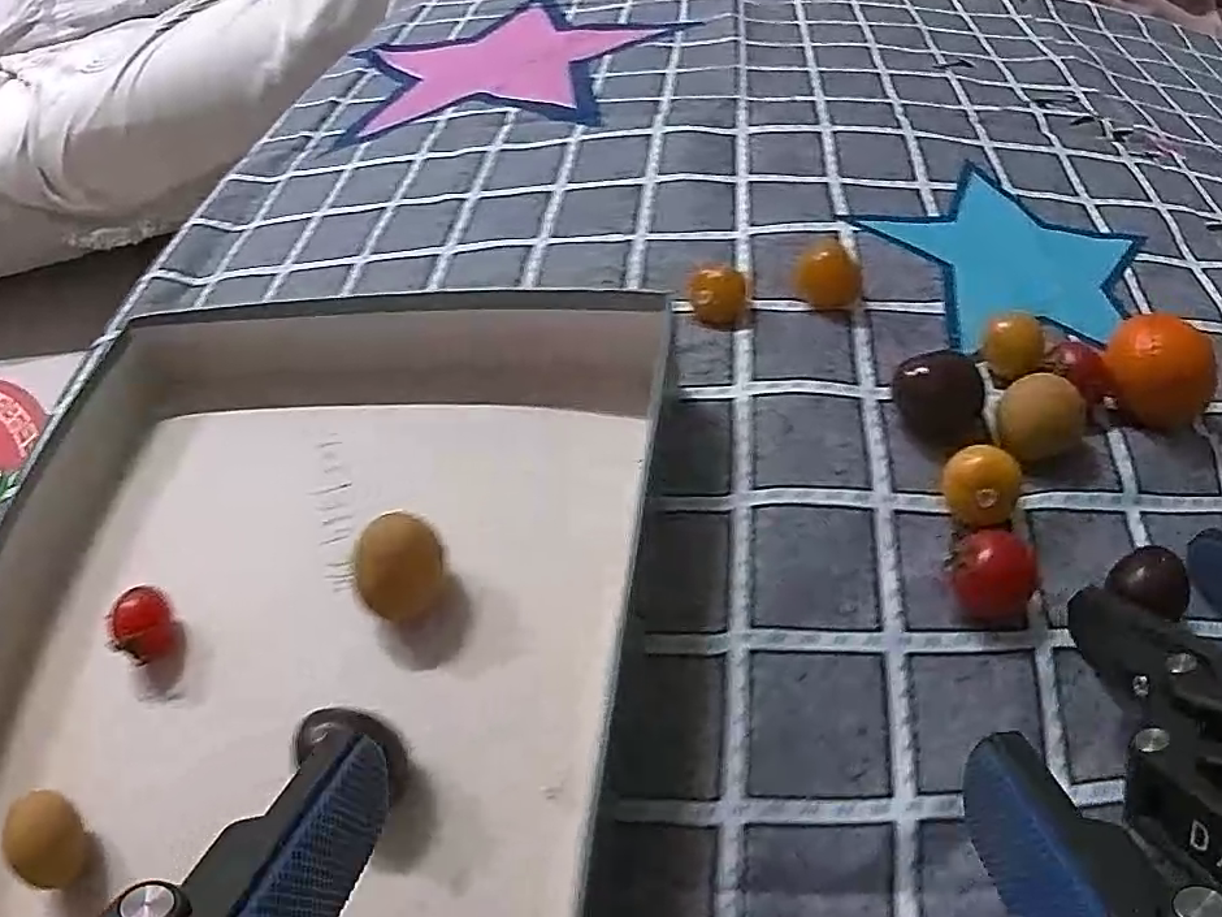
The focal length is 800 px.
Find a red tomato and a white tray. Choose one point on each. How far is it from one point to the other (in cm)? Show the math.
Red tomato: at (993, 576), depth ≈ 18.4 cm
White tray: at (221, 459), depth ≈ 24.1 cm
Offset across the image ≈ 23.3 cm
Depth offset = 24.1 - 18.4 = 5.7 cm
Distance = √(offset across the image² + depth offset²) = √(23.3² + 5.7²) = 24.0 cm
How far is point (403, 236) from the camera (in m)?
0.314
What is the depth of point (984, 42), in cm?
42.1
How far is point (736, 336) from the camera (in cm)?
25.9
